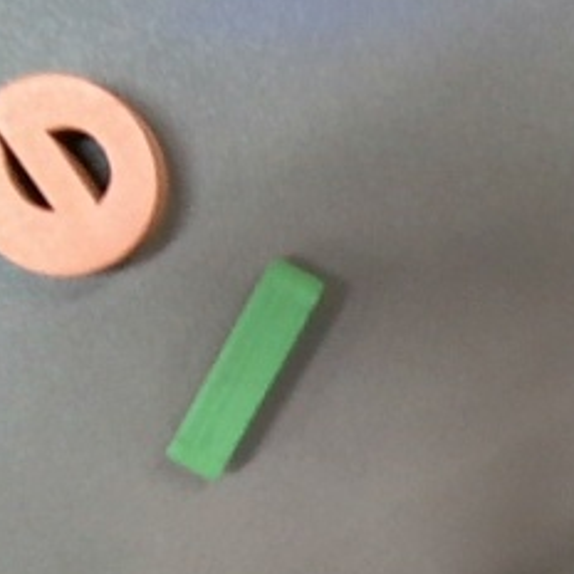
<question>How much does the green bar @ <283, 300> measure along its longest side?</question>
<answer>3.2 cm</answer>
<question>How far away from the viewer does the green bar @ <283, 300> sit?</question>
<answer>13.1 cm</answer>
